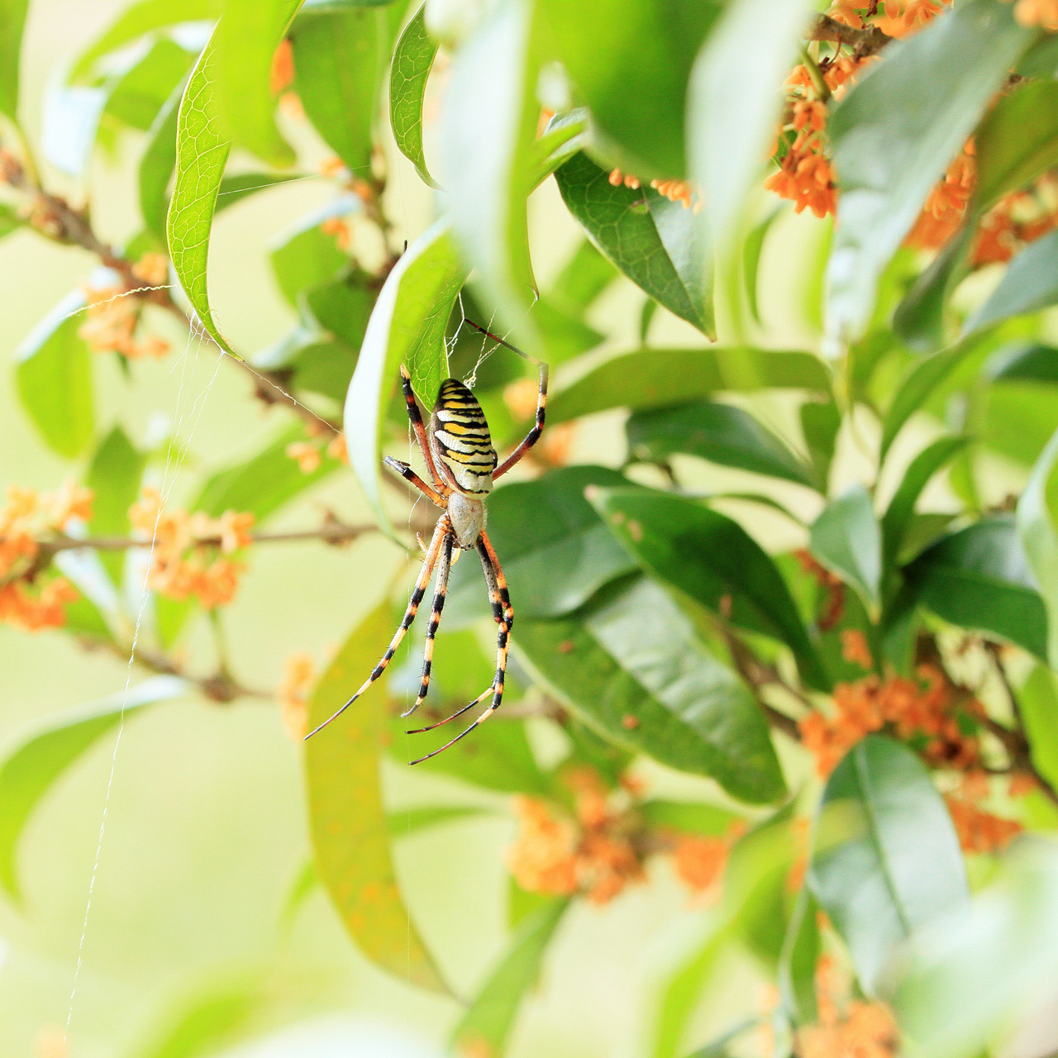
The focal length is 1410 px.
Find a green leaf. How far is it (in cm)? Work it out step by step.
Location: (358, 812)
Endpoints: (349, 635), (387, 971)
Size in the image = √((387 - 349)² + (971 - 635)²) = 338 px
Real size ≈ 3.9 cm
Depth = focal length · real size / size in the image = 1410 · 3.9 / 338 = 16.3 cm
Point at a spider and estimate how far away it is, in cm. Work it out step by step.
Location: (456, 527)
Endpoints: (428, 759), (478, 327)
Size in the image = √((478 - 428)² + (759 - 327)²) = 435 px
Real size ≈ 5.3 cm
Depth = focal length · real size / size in the image = 1410 · 5.3 / 435 = 17.2 cm
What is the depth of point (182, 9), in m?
0.181
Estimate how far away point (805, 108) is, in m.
0.117
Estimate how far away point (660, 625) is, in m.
0.159
